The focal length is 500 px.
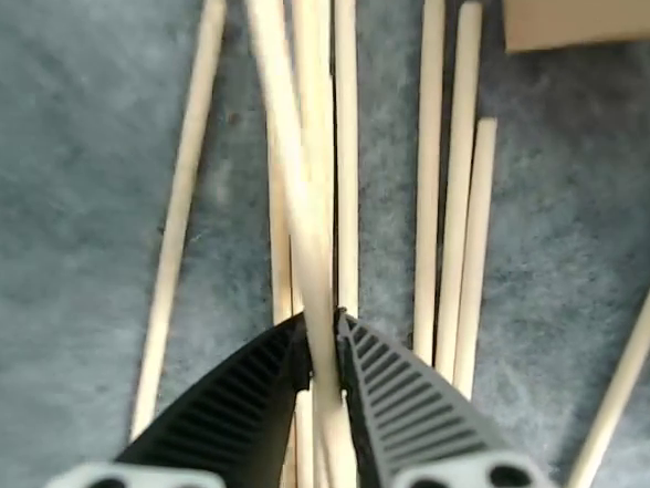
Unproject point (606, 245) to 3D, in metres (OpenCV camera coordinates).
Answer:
(0.078, 0.000, 0.136)

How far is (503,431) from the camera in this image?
152 mm

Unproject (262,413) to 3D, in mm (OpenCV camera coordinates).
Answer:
(-12, 33, 96)

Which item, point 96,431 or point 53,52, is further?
point 96,431

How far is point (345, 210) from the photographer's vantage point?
0.138m

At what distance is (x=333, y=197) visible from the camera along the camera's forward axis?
0.456ft

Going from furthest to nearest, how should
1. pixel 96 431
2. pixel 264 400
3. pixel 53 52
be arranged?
pixel 96 431
pixel 53 52
pixel 264 400

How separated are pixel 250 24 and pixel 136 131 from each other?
0.044 metres

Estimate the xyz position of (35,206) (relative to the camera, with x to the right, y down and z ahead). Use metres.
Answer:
(-0.086, -0.011, 0.152)

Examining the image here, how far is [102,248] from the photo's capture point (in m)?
0.153

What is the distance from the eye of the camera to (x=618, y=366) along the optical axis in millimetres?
143

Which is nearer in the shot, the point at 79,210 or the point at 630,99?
the point at 630,99

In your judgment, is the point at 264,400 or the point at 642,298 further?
the point at 642,298

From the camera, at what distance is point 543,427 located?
150mm

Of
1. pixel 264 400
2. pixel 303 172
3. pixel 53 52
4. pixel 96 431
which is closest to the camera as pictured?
pixel 264 400

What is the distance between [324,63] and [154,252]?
74mm

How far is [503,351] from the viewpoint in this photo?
14.6 cm

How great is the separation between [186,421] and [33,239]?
95mm

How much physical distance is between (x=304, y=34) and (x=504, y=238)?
76mm

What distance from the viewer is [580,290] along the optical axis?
14.0 centimetres

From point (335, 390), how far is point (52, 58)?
0.394 feet

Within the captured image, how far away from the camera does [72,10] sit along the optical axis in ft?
0.456

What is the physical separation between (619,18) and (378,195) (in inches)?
2.71
